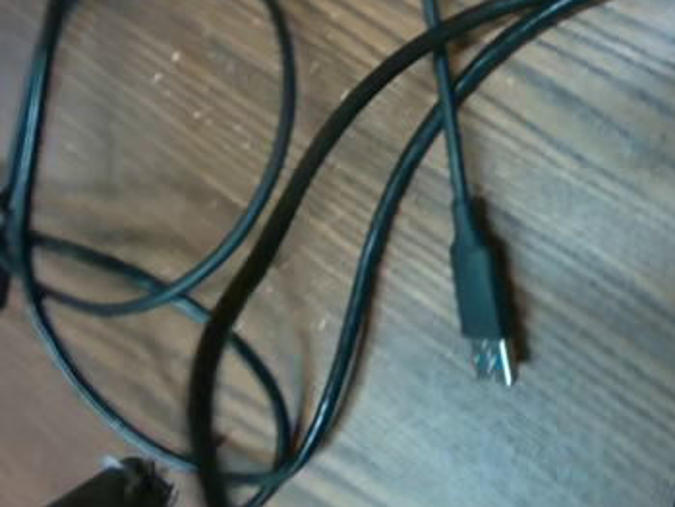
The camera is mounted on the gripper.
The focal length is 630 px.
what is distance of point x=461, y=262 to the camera 0.161 metres
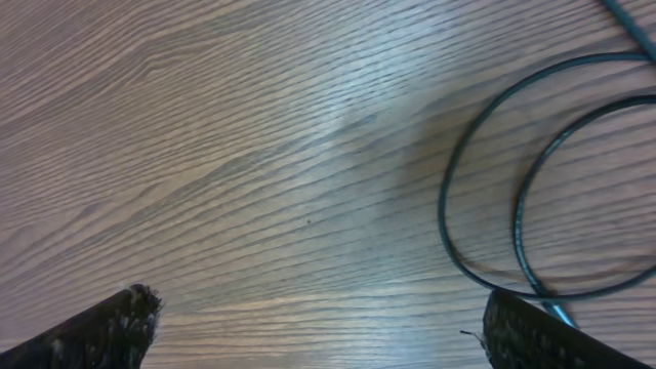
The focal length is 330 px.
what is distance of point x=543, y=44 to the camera 0.184 metres
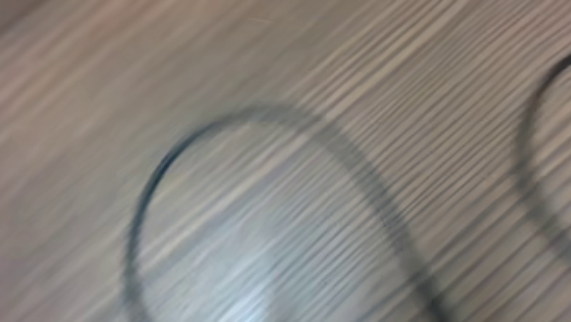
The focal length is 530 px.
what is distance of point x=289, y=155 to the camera 0.288 metres
